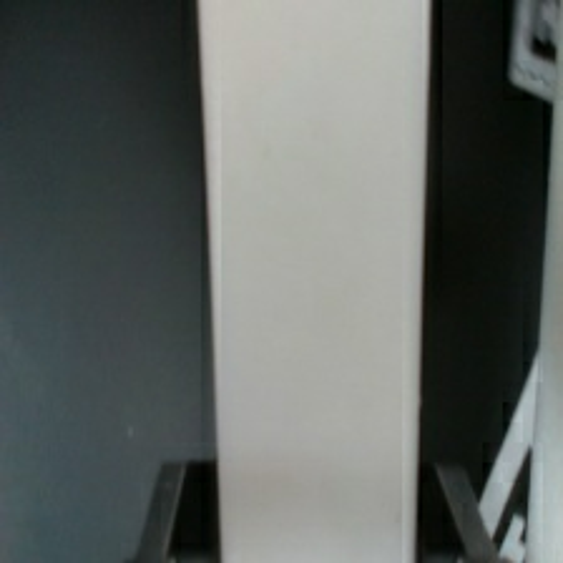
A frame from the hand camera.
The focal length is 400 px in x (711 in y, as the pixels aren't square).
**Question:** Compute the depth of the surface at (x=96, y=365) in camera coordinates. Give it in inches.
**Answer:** Approximately 4.8 inches

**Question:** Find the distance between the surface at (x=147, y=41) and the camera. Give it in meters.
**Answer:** Approximately 0.102 meters

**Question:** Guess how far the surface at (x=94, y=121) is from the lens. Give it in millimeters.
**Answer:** Approximately 105 millimeters

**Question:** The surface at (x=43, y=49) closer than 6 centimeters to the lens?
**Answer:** Nope

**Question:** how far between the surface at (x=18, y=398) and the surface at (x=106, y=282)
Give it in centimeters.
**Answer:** Approximately 3.5 centimeters

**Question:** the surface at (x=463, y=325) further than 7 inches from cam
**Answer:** Nope

